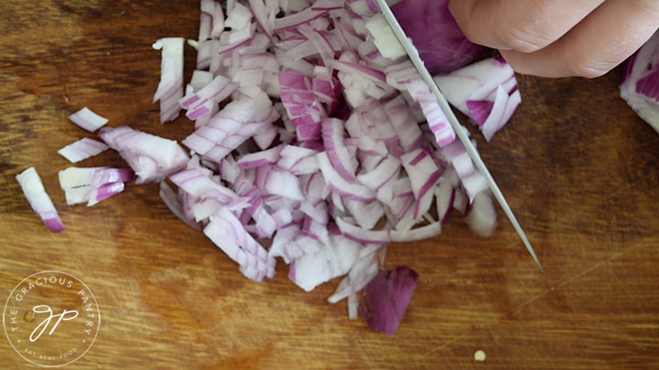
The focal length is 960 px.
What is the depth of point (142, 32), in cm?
26.7
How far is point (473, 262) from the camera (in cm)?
26.8
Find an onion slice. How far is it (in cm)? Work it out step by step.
Position in the image: (39, 199)
Opposite edges: (23, 171), (58, 231)
Span in pixels = √((58 − 23)² + (231 − 171)²) = 69 px
Real span ≈ 1.9 cm
Distance = focal length × real span ÷ span in pixels = 960 × 1.9 ÷ 69 = 26.4 cm
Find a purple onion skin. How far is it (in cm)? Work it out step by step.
Position in the image: (387, 298)
Opposite edges: (372, 328), (405, 267)
Span in pixels = √((405 − 372)² + (328 − 267)²) = 69 px
Real span ≈ 1.9 cm
Distance = focal length × real span ÷ span in pixels = 960 × 1.9 ÷ 69 = 26.4 cm
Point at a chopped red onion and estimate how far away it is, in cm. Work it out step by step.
Position in the image: (146, 152)
Opposite edges: (99, 132), (183, 167)
Span in pixels = √((183 − 99)² + (167 − 132)²) = 91 px
Real span ≈ 2.5 cm
Distance = focal length × real span ÷ span in pixels = 960 × 2.5 ÷ 91 = 26.4 cm
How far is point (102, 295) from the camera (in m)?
0.266
